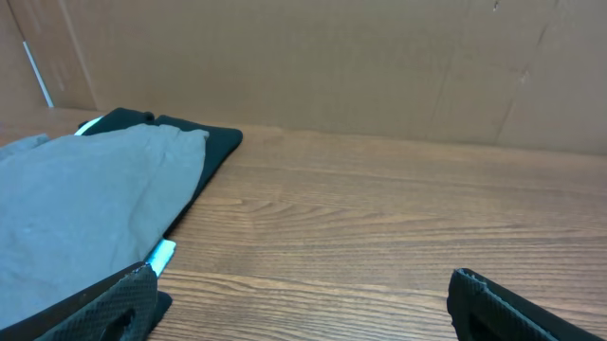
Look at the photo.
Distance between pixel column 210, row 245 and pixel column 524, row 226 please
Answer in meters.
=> ~0.397 m
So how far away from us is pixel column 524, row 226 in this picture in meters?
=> ~0.400 m
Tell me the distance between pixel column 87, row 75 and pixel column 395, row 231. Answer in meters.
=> ~0.622 m
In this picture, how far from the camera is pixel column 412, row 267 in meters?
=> ~0.325 m
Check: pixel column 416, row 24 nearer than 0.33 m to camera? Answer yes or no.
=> no
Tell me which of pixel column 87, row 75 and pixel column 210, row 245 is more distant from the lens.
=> pixel column 87, row 75
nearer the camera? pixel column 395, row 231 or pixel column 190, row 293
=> pixel column 190, row 293
